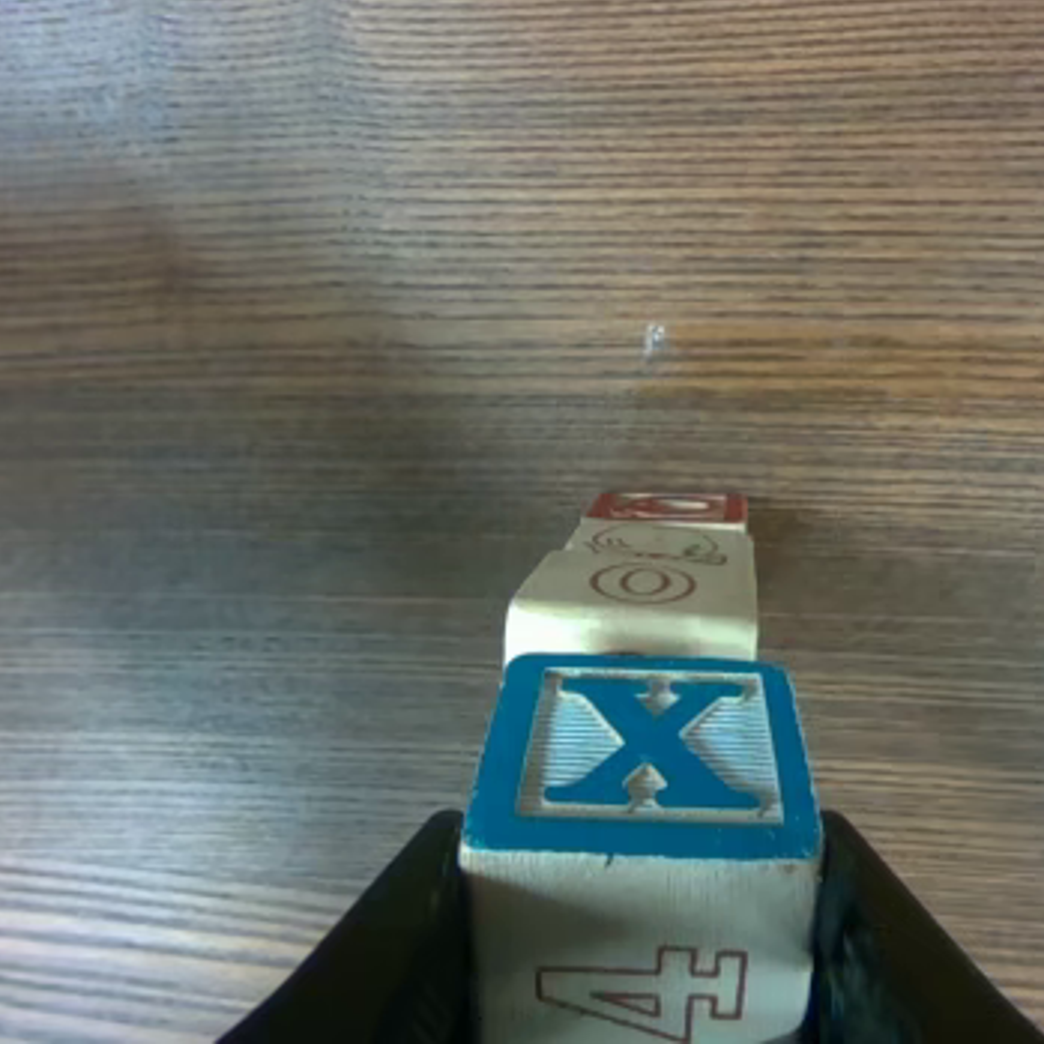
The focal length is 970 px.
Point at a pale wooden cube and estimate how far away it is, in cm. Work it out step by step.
Location: (641, 845)
Endpoints: (462, 849), (821, 849)
Size in pixels = 821 - 462 = 359 px
Actual size ≈ 2.9 cm
Distance = focal length × actual size / size in pixels = 970 × 2.9 / 359 = 7.8 cm
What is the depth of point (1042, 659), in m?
0.203
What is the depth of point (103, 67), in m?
0.199
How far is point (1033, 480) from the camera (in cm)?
19.6
